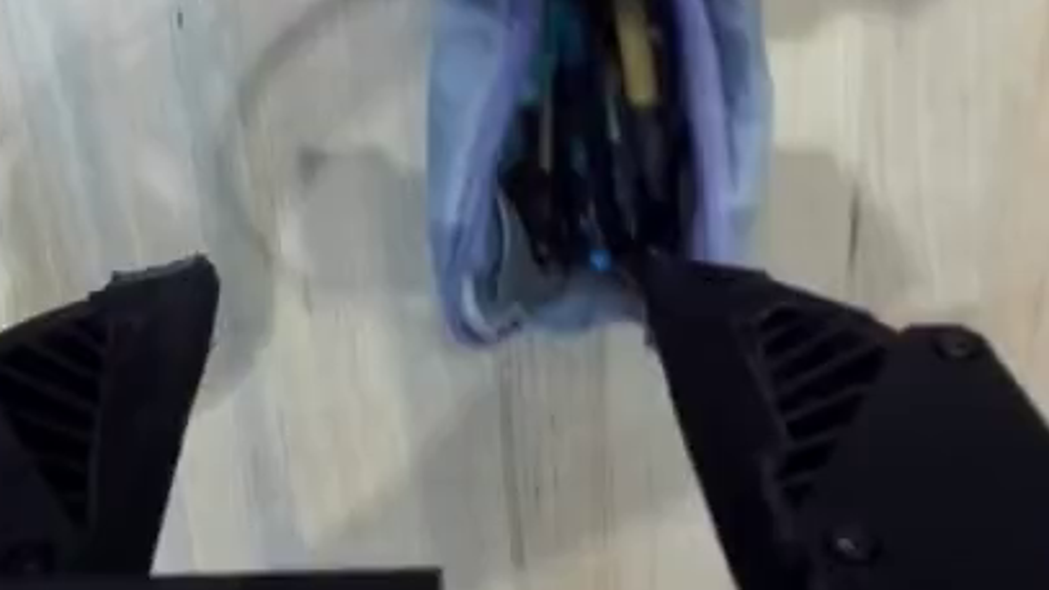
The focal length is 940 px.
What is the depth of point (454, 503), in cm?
40.4
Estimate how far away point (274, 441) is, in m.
0.407
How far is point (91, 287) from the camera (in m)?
0.397
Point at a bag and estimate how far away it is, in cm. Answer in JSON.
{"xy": [550, 204], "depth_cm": 32.7}
